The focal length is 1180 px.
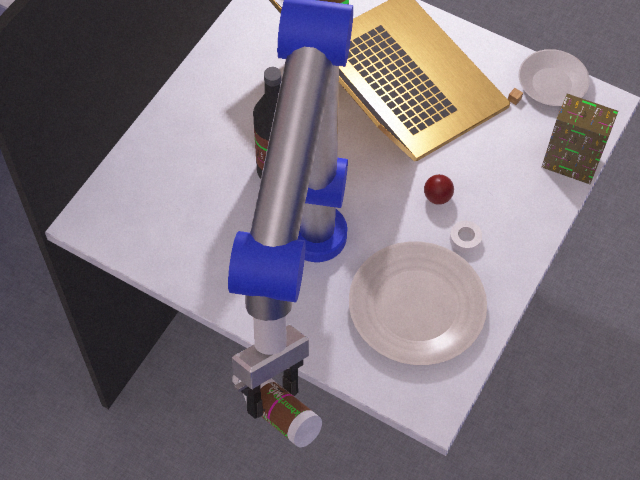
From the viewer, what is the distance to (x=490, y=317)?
7.074ft

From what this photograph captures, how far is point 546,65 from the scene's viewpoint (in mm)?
2436

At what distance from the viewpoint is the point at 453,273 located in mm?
2188

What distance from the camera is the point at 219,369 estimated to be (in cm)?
304.9

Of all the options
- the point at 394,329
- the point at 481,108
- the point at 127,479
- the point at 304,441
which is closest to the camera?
the point at 304,441

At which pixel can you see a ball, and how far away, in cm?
(439, 189), 222.9 cm

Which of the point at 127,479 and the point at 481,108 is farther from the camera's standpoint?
the point at 127,479

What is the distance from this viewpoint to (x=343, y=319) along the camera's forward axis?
215.1 cm

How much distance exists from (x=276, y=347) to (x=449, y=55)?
3.178 feet

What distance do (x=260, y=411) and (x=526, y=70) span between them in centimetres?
102.4

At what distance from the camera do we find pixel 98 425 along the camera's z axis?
2970 mm

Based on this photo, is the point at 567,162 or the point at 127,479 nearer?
the point at 567,162

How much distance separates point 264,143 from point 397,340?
43.4 centimetres

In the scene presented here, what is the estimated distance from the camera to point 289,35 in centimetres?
160.7

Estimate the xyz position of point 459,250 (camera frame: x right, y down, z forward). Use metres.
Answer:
(0.262, 0.020, 2.220)

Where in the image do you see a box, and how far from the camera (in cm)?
[579,138], 219.7 cm

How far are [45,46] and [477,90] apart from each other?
89.5 cm

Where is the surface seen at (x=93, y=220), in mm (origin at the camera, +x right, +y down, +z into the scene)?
(-430, -37, 2248)

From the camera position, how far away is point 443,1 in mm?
3670
